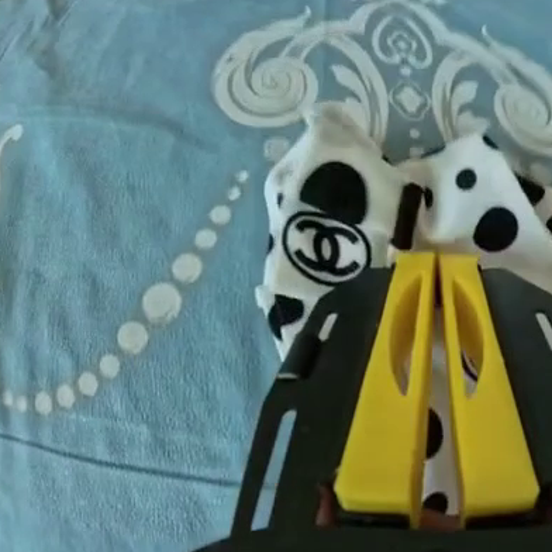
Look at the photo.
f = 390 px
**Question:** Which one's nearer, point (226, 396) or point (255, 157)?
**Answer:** Of point (226, 396) and point (255, 157), the one in front from the camera's view is point (226, 396).

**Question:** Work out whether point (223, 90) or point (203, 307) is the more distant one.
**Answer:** Ranking point (223, 90) and point (203, 307) by depth, the farther comes out as point (223, 90).

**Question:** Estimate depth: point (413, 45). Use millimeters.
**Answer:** Point (413, 45) is at a depth of 292 mm.

